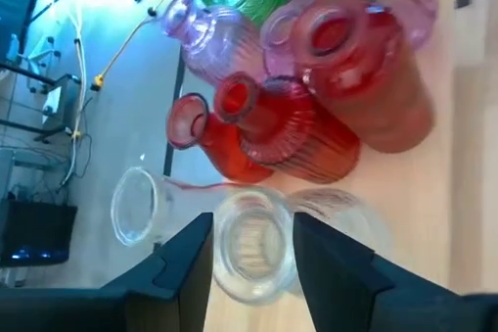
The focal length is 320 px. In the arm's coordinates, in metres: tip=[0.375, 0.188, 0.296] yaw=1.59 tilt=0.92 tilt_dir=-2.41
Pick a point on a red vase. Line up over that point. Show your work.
Red vase: at (296, 141)
Where the gripper would land: (421, 252)
Gap right in the picture ~ -0.015 m
Gap up in the picture ~ 0.055 m
Picture right, in the arm's axes = (cos(yaw), sin(yaw)) = (cos(1.59), sin(1.59)) = (-0.019, 1.000)
Picture up, in the arm's axes = (-sin(yaw), cos(yaw)) = (-1.000, -0.019)
Move = gap right * picture right + gap up * picture up = -0.015 * (-0.019, 1.000) + 0.055 * (-1.000, -0.019) = (-0.055, -0.016) m
New position = tip + move = (0.375, 0.188) + (-0.055, -0.016) = (0.320, 0.172) m
Length of the move = sqrt((-0.055)**2 + (-0.016)**2) = 0.057 m
Lined up before the move (within 0.02 m)? 0.057 >= 0.02, so no
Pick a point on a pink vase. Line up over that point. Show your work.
Pink vase: at (216, 33)
Where the gripper would land: (421, 252)
Gap right in the picture ~ -0.064 m
Gap up in the picture ~ 0.148 m
Picture right, in the arm's axes = (cos(yaw), sin(yaw)) = (cos(1.59), sin(1.59)) = (-0.019, 1.000)
Picture up, in the arm's axes = (-sin(yaw), cos(yaw)) = (-1.000, -0.019)
Move = gap right * picture right + gap up * picture up = -0.064 * (-0.019, 1.000) + 0.148 * (-1.000, -0.019) = (-0.147, -0.067) m
New position = tip + move = (0.375, 0.188) + (-0.147, -0.067) = (0.228, 0.121) m
Length of the move = sqrt((-0.147)**2 + (-0.067)**2) = 0.162 m
Lined up before the move (within 0.02 m)? 0.162 >= 0.02, so no
